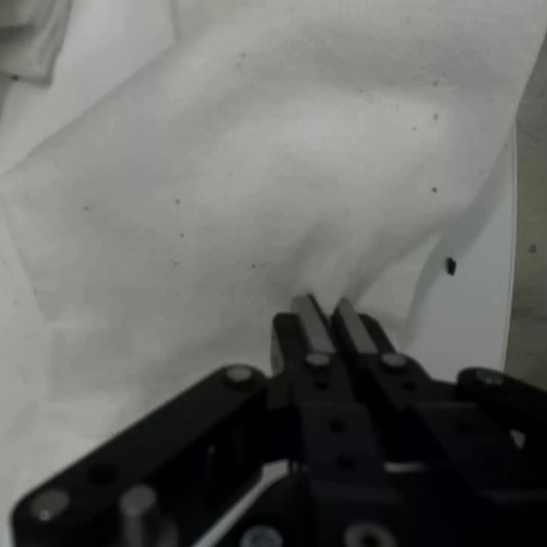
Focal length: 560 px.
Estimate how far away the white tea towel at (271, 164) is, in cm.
17.0
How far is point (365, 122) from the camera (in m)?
0.17
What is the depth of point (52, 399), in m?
0.19
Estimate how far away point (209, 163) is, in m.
0.17
